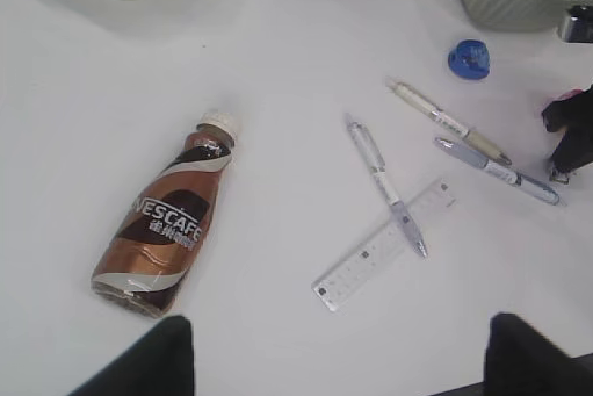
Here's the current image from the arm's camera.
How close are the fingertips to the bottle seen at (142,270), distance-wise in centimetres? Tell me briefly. That's about 29.3 centimeters.
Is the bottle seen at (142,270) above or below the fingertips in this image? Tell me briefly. In the image, the bottle seen at (142,270) is above the fingertips.
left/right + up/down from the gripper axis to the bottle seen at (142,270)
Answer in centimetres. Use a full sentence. Move the gripper 13.0 centimeters to the left and 10.5 centimeters down.
